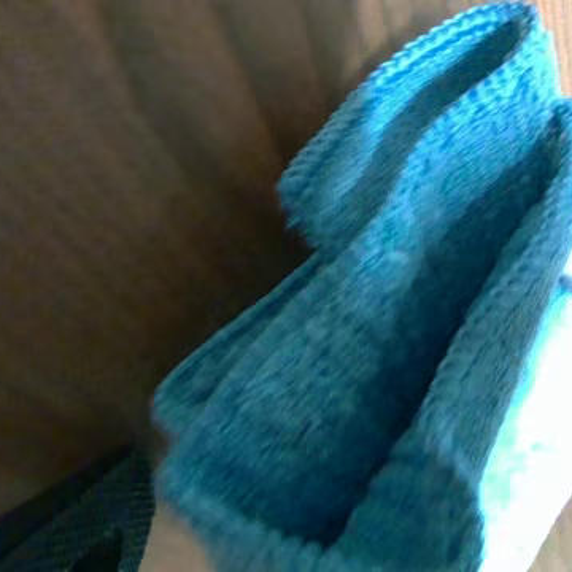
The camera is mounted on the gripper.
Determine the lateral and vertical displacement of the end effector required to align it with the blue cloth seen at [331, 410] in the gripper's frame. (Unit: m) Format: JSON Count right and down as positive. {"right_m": -0.004, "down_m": -0.017}
